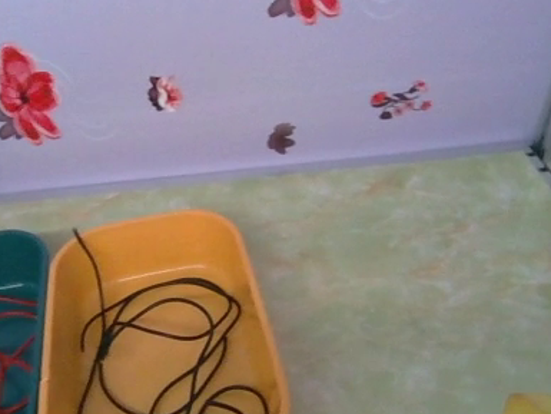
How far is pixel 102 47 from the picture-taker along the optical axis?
1.851 feet

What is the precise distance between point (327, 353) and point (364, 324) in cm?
4.4

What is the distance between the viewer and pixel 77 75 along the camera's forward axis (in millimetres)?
580

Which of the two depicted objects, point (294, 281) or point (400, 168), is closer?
point (294, 281)

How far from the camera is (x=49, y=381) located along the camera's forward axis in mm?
370

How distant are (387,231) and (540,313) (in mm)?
150

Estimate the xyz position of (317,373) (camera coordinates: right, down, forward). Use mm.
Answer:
(32, 131, 447)

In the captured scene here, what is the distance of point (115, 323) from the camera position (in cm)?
47.0

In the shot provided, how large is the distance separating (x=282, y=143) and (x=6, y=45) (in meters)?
0.32

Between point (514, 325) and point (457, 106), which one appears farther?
point (457, 106)

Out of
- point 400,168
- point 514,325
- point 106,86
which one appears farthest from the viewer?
point 400,168

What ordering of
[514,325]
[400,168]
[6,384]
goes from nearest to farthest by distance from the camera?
[6,384] → [514,325] → [400,168]

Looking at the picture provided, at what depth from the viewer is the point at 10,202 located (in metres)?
0.64

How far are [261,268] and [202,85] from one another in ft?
0.71

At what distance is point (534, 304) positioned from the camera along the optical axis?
49.5cm

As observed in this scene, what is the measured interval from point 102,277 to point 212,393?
153 millimetres

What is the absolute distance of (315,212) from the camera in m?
0.59

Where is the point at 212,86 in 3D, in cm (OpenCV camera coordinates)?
(-7.0, -13.2, 60.9)

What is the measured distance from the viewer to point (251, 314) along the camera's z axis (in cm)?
44.9

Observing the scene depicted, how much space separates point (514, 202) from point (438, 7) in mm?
211

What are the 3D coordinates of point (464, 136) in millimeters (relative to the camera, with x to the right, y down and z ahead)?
(221, -83, 690)

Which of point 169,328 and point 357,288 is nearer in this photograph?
point 169,328

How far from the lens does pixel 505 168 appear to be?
638 millimetres
